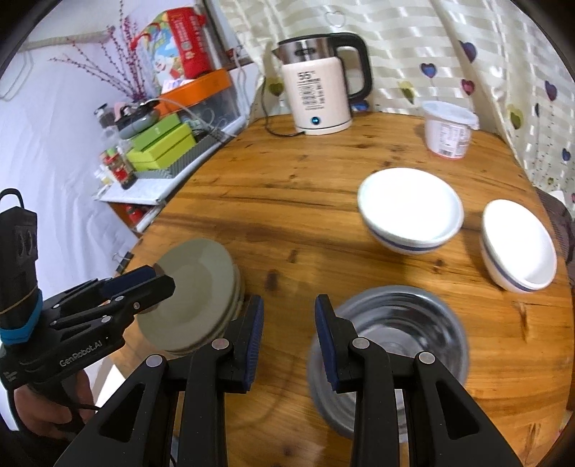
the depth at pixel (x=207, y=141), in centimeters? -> about 58.2 cm
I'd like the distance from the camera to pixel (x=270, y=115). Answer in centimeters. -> about 66.4 cm
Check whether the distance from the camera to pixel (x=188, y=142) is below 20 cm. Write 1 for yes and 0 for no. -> 0
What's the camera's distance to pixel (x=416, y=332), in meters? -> about 0.163 m
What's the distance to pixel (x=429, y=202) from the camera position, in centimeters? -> about 21.1 cm
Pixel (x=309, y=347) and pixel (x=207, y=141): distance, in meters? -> about 0.620 m
